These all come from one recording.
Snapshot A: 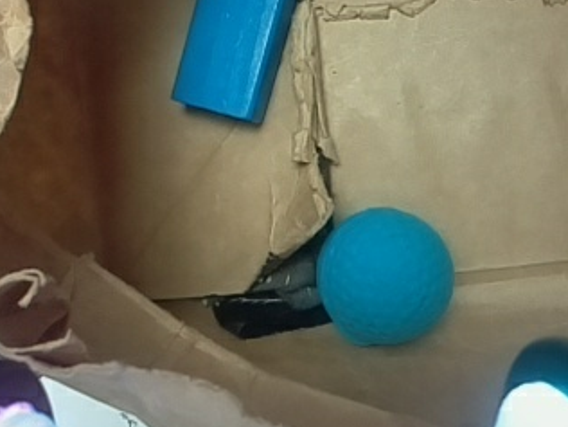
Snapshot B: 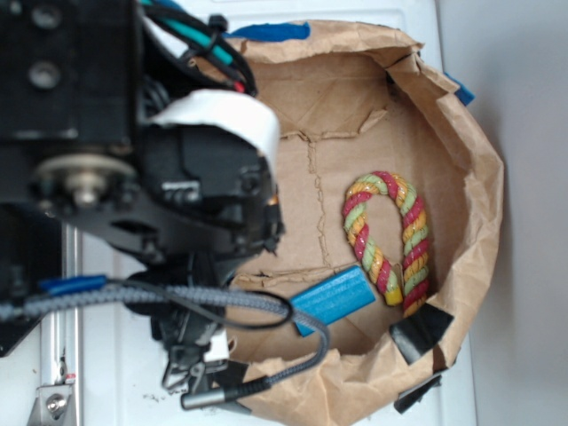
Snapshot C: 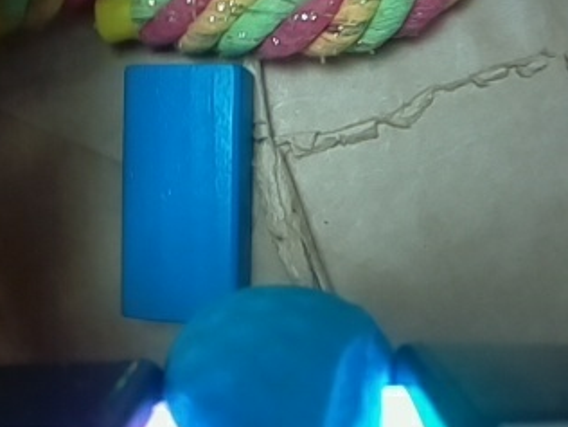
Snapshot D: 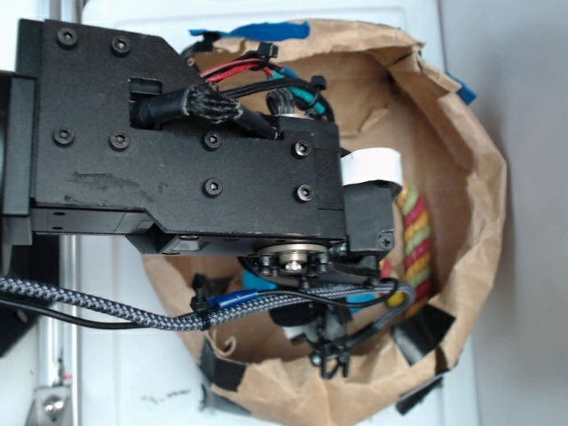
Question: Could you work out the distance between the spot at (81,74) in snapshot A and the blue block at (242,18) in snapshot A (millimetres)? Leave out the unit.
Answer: 67

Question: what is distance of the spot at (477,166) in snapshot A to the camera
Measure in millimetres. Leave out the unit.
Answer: 200

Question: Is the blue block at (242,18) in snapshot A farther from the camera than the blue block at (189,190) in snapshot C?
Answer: Yep

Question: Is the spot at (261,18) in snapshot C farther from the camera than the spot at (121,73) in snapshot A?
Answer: Nope

